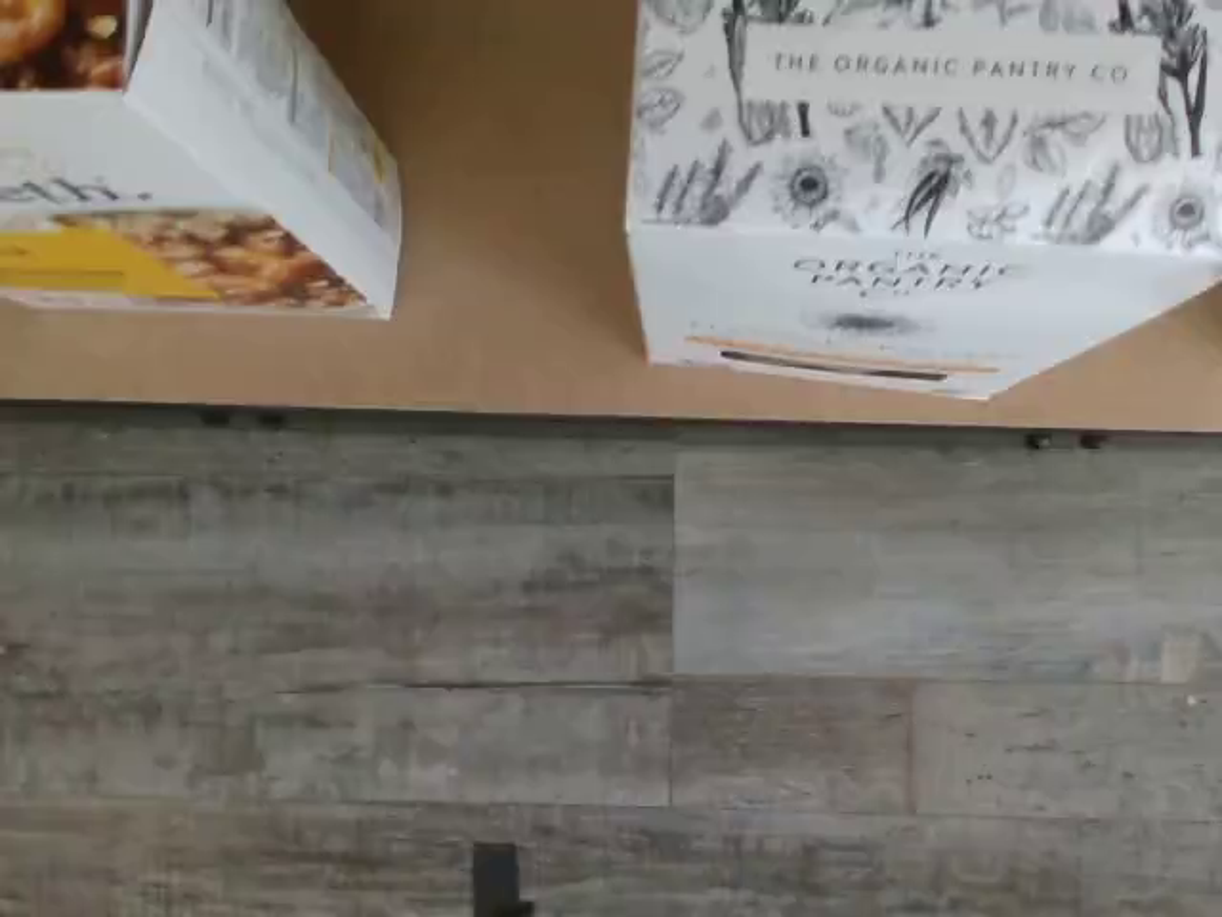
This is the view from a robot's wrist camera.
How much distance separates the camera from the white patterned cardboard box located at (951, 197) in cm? approx. 22.1 centimetres
